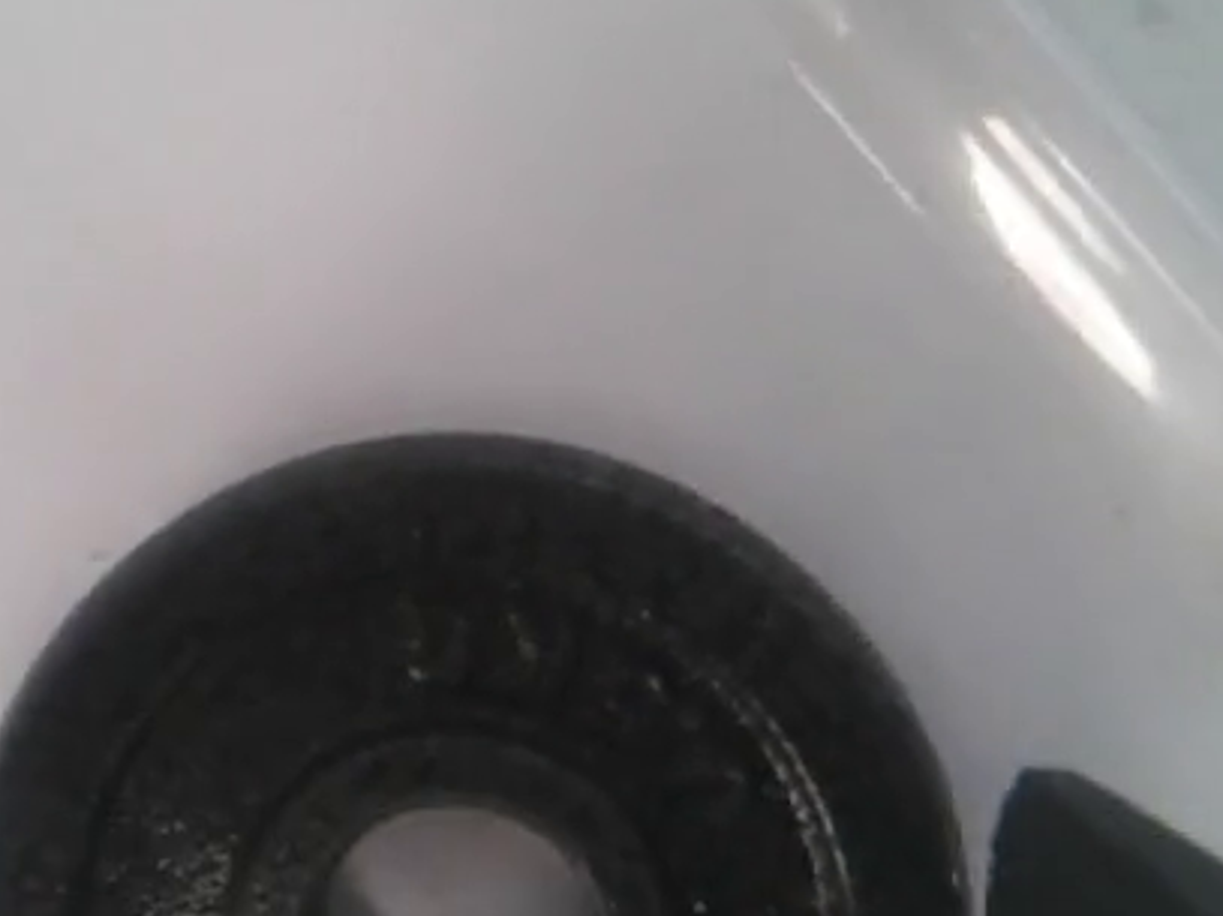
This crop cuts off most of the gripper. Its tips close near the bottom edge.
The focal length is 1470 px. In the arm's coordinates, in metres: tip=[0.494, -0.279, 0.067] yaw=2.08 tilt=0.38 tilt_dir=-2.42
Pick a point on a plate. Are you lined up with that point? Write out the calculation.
Plate: pixel (470, 881)
Spot straight below the gripper: (442, 811)
Offset right in the image ≈ 0.003 m
Offset up in the image ≈ -0.007 m
Image right, in the arm's axes = (cos(yaw), sin(yaw)) = (cos(2.08), sin(2.08)) = (-0.487, 0.873)
Image up, in the arm's axes = (-sin(yaw), cos(yaw)) = (-0.873, -0.487)
Move = offset right × image right + offset up × image up = 0.003 × (-0.487, 0.873) + (-0.007) × (-0.873, -0.487) = (0.005, 0.006) m
Target = tip + move = (0.494, -0.279) + (0.005, 0.006) = (0.499, -0.273) m
Length of the move = √(0.005² + 0.006²) = 0.008 m
Lined up (within 0.02 m)? 0.008 < 0.02, so yes
